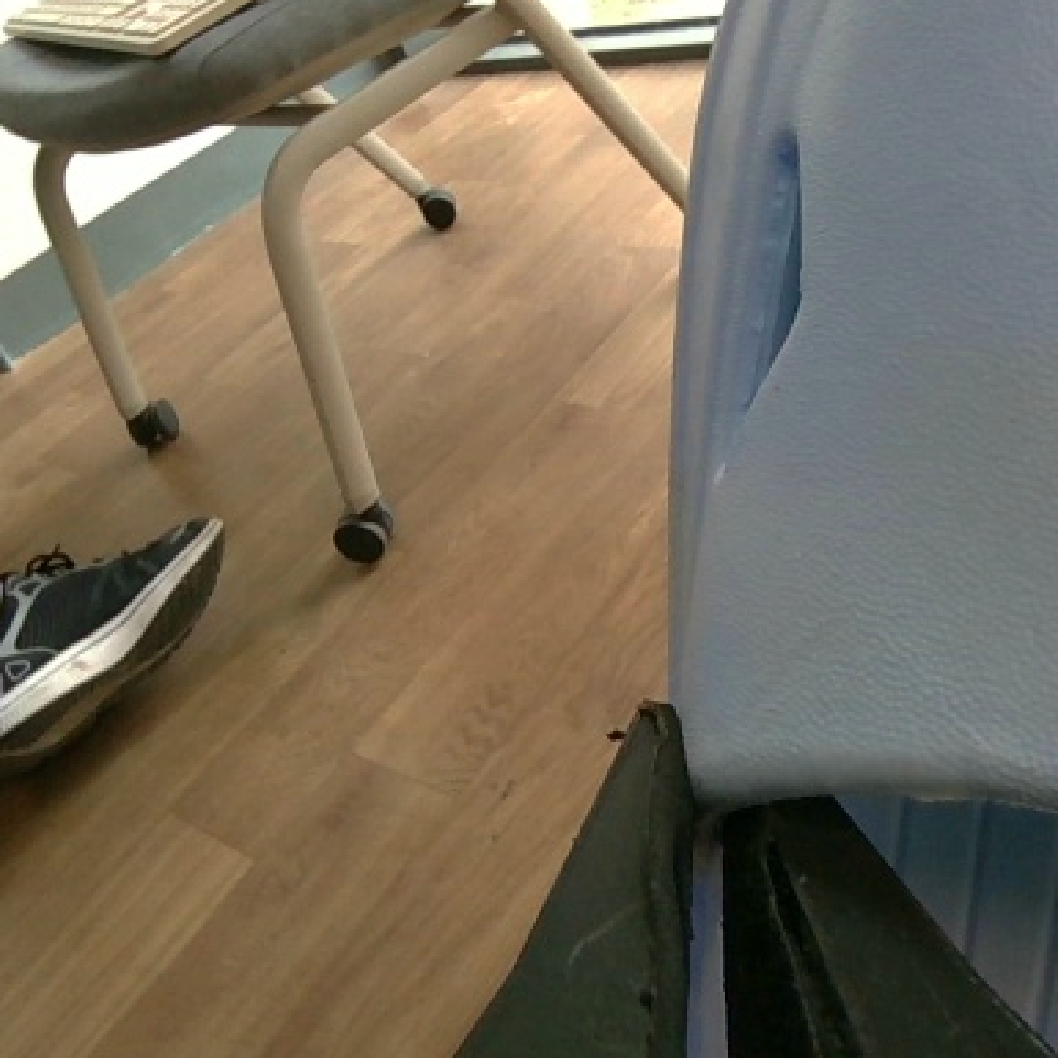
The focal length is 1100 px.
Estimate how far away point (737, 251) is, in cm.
9.3
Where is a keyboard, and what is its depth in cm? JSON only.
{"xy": [133, 9], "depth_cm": 80.9}
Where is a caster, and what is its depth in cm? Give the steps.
Pixel: (364, 531)
Opposite edges: (350, 559), (380, 500)
Size in the image = √((380 − 350)² + (559 − 500)²) = 66 px
Actual size ≈ 6.2 cm
Distance = focal length × actual size / size in the image = 1100 × 6.2 / 66 = 103.3 cm
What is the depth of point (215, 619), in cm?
99.8
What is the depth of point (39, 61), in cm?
84.6
